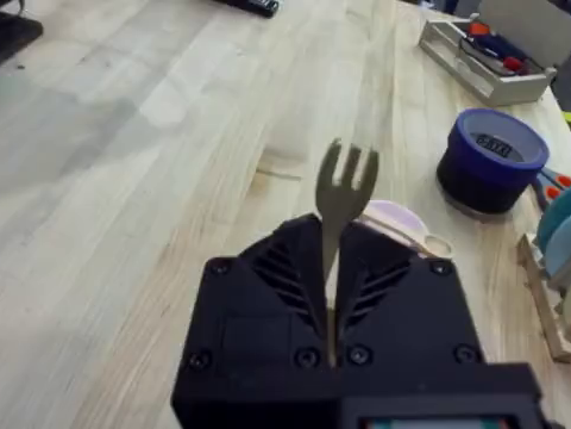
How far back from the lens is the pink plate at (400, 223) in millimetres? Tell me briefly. The depth of the pink plate at (400, 223) is 399 millimeters.
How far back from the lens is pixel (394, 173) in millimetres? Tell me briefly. The depth of pixel (394, 173) is 463 millimeters.
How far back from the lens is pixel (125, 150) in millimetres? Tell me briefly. The depth of pixel (125, 150) is 422 millimeters.
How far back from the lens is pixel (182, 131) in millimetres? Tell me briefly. The depth of pixel (182, 131) is 454 millimeters.
